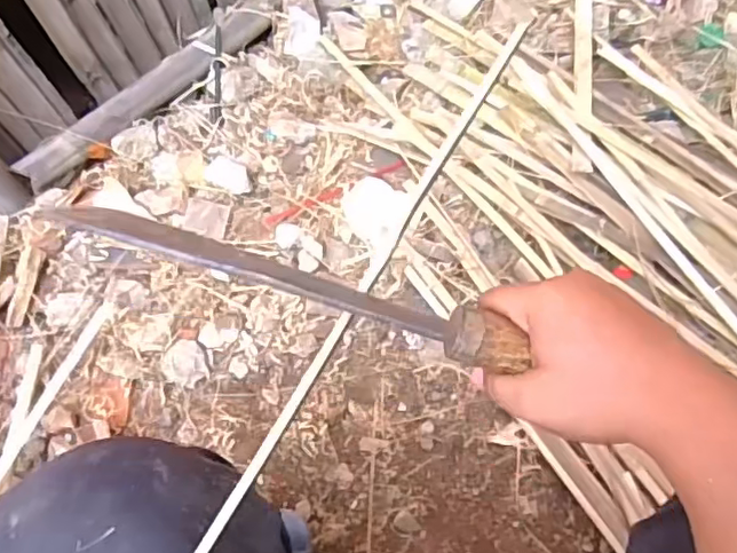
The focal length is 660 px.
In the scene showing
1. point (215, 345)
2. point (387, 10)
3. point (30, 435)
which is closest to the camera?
point (30, 435)

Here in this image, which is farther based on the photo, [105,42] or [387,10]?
[387,10]

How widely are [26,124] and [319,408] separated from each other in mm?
527

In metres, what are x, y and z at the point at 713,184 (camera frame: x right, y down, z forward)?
(0.450, -0.119, 0.833)

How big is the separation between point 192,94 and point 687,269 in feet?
2.337

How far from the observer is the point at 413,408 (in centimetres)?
80.5

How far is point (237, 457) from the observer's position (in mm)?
786

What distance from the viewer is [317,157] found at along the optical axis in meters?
0.944

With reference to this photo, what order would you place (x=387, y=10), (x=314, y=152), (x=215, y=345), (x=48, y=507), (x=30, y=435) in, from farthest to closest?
(x=387, y=10) → (x=314, y=152) → (x=215, y=345) → (x=30, y=435) → (x=48, y=507)

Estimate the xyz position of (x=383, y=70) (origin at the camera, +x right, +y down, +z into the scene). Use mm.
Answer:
(26, -322, 1035)

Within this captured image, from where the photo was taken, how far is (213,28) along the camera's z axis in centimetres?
99.5

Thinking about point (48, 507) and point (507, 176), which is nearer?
point (48, 507)

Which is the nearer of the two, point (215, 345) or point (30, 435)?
point (30, 435)

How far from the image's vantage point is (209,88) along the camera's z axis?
97.1 cm

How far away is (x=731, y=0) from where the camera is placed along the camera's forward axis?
3.262ft

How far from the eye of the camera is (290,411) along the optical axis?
1.147ft

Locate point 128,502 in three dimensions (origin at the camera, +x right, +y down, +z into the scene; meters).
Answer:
(-0.129, 0.123, 0.367)

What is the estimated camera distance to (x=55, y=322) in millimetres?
817

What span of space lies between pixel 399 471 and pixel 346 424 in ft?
0.279

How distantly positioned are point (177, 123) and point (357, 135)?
25.1 centimetres

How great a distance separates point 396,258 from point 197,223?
0.260m

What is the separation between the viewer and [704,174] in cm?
84.3

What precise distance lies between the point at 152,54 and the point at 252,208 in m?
0.281
